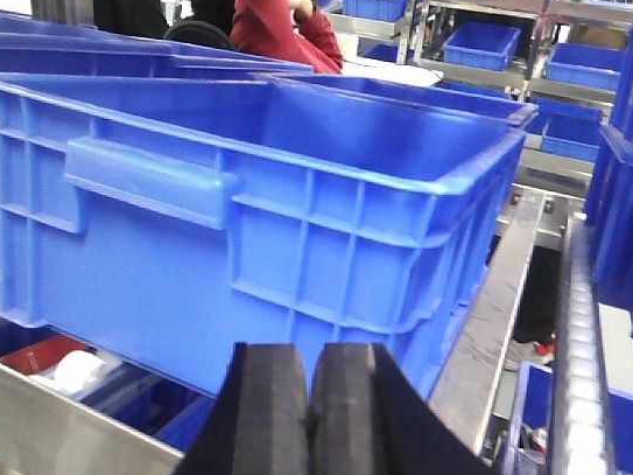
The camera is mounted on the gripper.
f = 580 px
between point (x=160, y=329) and point (x=422, y=202) which is further from camera Point (x=160, y=329).
between point (x=525, y=237) and point (x=90, y=110) which is further from camera Point (x=525, y=237).
between point (x=275, y=469) and point (x=435, y=252) which is further from camera Point (x=435, y=252).
distance point (x=184, y=256) and point (x=160, y=329)
Measure in mm. 54 millimeters.
Please give distance of point (x=90, y=110) from point (x=435, y=252). Measure in mm. 202 millimeters.
